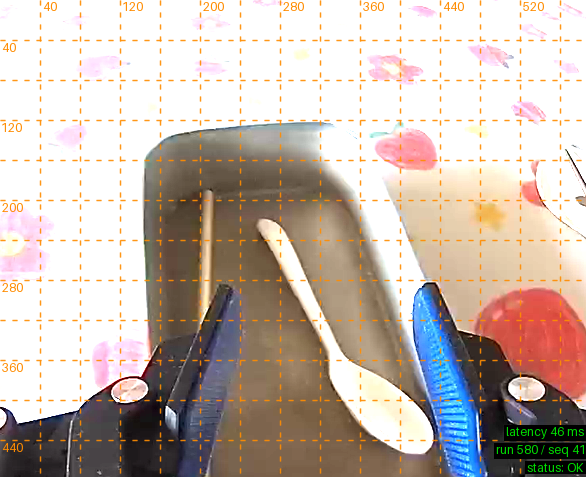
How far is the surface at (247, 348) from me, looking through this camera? 244 mm.
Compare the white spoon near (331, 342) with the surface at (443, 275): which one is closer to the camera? The white spoon near (331, 342).
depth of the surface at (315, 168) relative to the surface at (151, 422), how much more 213 mm.
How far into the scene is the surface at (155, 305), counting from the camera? 215 mm.
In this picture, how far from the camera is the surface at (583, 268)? 288 mm.
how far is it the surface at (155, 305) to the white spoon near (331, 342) 88 mm.
